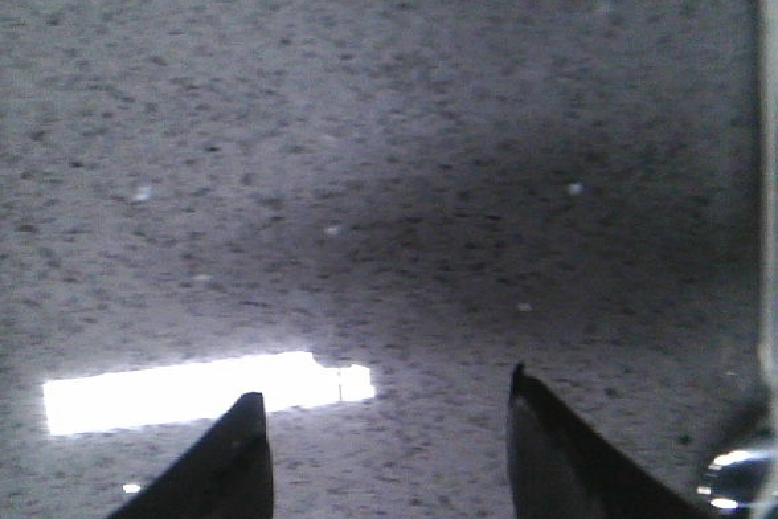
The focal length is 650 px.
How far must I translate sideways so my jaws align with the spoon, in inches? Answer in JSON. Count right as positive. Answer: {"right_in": 4.3}
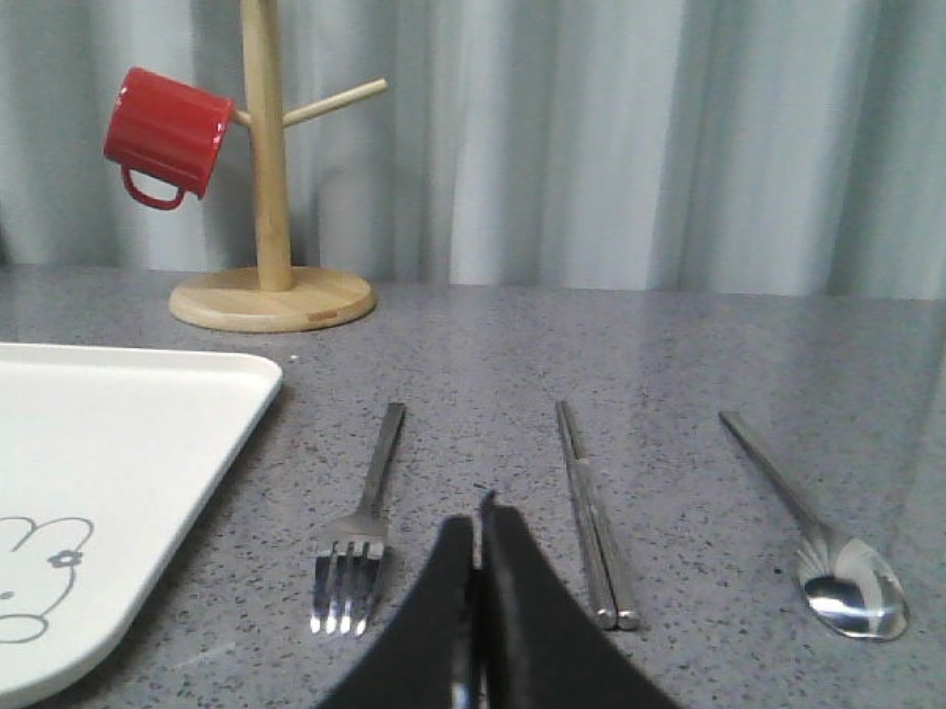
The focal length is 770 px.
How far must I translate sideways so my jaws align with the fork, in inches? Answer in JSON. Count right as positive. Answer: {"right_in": -1.9}
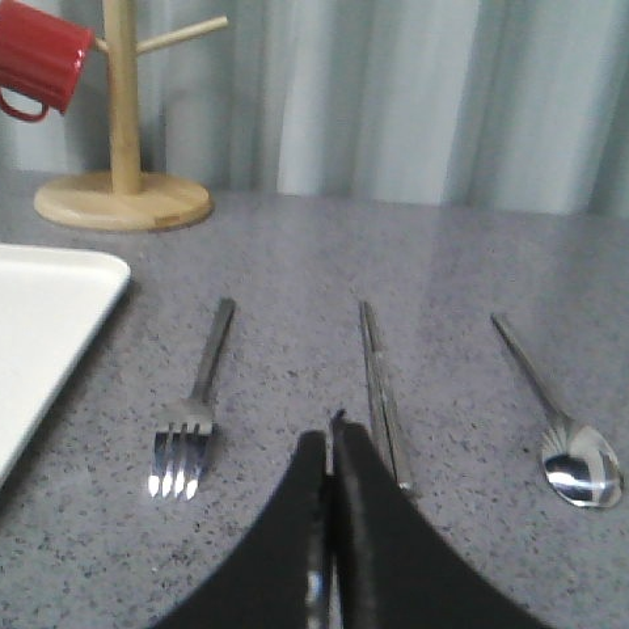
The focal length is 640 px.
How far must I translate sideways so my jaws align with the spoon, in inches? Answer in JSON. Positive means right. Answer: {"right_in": 4.6}
